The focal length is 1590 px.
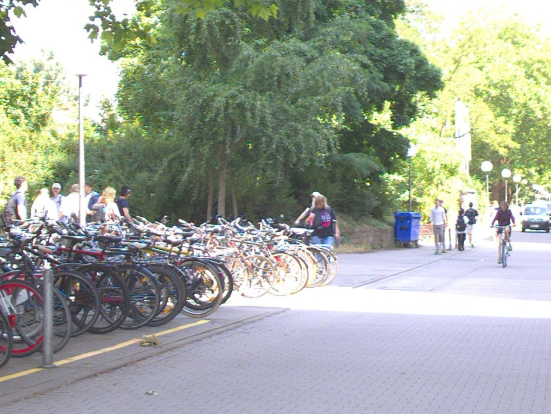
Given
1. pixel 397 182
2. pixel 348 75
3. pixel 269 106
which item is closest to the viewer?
pixel 269 106

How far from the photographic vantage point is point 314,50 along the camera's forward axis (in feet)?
166

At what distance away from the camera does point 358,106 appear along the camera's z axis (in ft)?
168

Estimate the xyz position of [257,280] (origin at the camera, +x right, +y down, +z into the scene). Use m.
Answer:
(-0.26, 1.03, 22.57)

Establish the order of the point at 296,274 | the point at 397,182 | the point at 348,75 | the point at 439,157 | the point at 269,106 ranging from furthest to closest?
the point at 439,157 > the point at 397,182 > the point at 348,75 > the point at 269,106 > the point at 296,274

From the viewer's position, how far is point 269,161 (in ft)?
141

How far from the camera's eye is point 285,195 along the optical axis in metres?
50.6

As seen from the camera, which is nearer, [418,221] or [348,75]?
[348,75]

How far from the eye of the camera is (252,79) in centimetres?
4238

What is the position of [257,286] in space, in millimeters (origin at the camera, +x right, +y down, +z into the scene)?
(-249, 1126, 22653)

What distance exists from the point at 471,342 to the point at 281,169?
26.3 meters

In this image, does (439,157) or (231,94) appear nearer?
(231,94)

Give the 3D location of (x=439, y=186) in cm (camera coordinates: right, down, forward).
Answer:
(739, -90, 7171)

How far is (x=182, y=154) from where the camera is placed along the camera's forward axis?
45.0m

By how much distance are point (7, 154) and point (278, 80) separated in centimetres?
754

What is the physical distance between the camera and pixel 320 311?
69.6ft

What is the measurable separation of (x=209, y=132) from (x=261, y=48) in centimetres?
281

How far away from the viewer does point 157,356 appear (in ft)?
47.9

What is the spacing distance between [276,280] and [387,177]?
3390 cm

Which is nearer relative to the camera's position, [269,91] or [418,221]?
[269,91]

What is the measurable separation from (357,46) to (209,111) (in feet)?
32.8

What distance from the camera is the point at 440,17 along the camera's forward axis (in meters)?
77.3

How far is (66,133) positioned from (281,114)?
794cm
